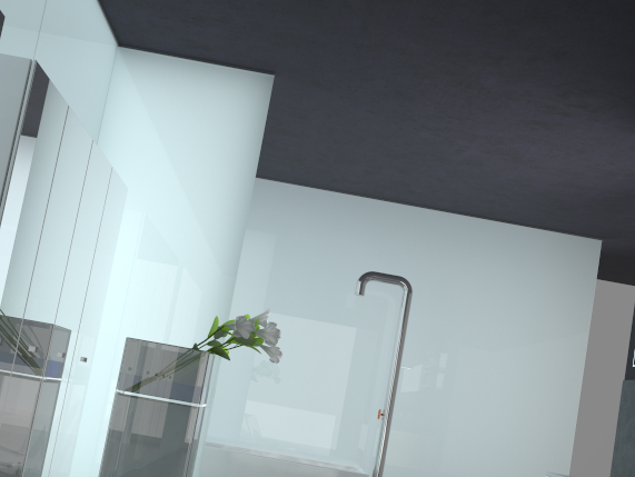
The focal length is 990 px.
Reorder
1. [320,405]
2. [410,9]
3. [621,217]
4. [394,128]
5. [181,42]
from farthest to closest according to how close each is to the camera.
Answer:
[320,405] > [621,217] > [394,128] > [181,42] > [410,9]

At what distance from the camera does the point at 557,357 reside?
11491 millimetres

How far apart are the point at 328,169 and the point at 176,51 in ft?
10.6

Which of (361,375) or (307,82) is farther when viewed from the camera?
(361,375)

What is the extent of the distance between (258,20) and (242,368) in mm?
5381

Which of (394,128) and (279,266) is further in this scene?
(279,266)

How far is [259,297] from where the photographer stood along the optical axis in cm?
1148

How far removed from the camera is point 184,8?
6.91 metres

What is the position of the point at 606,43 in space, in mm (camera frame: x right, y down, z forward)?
(1815, -1219, 6233)

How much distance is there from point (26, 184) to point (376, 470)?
670 centimetres

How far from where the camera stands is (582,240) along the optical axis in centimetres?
1173

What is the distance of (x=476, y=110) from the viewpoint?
26.1ft

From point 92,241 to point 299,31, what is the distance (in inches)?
81.1

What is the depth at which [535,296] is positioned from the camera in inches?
457

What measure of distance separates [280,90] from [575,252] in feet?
16.3

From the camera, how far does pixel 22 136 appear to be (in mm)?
4521

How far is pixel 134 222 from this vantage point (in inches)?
303

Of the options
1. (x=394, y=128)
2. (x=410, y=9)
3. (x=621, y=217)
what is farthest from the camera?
(x=621, y=217)

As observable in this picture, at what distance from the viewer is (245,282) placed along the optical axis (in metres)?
11.5

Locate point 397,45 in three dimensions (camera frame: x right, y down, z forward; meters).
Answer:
(0.55, -1.33, 6.87)

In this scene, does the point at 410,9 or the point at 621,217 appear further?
the point at 621,217

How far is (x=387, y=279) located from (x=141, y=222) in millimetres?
3816

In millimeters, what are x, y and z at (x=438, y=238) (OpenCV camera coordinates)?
(1435, 2, 11670)
